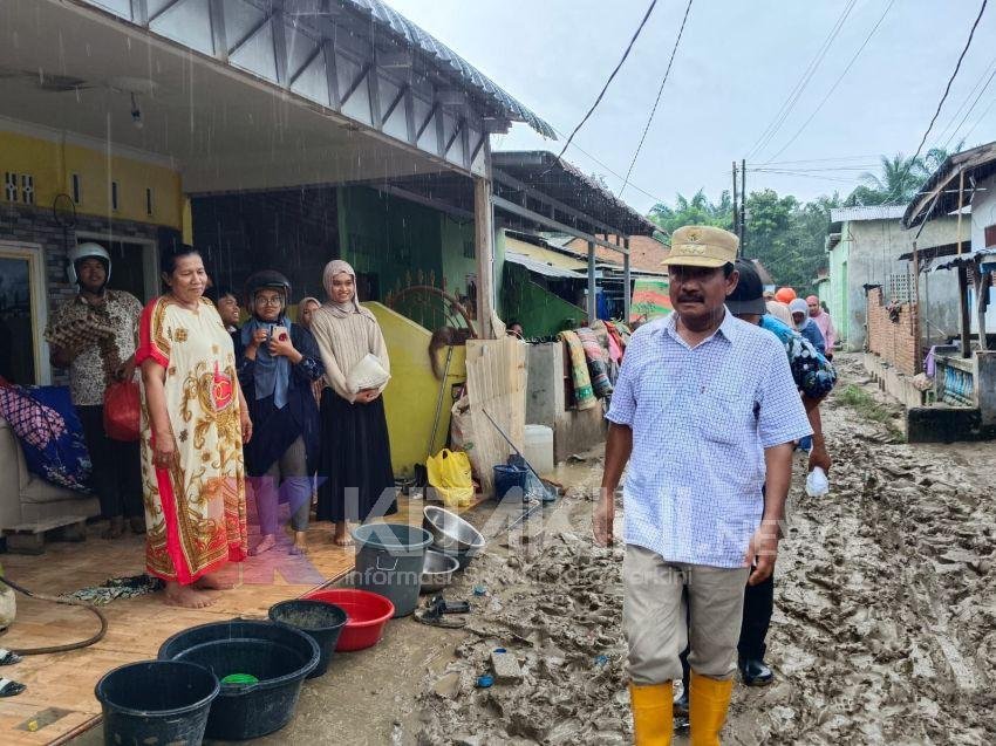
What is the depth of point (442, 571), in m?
5.004
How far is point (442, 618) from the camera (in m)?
4.492
